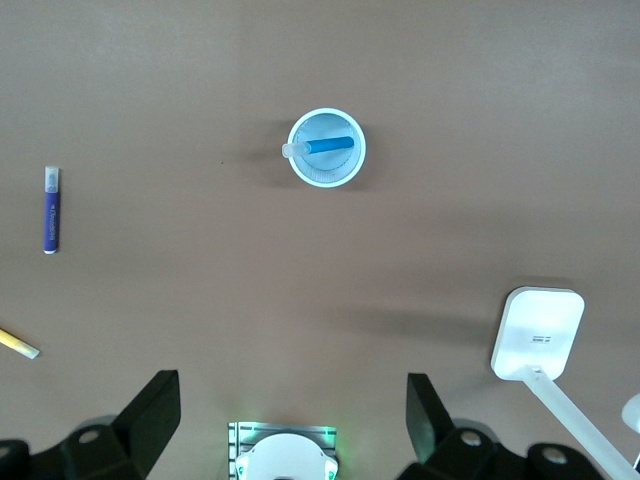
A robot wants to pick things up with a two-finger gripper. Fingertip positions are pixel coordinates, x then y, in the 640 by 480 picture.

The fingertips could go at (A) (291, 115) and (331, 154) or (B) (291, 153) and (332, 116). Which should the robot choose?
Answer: A

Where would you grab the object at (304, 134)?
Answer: [[274, 149], [348, 151]]

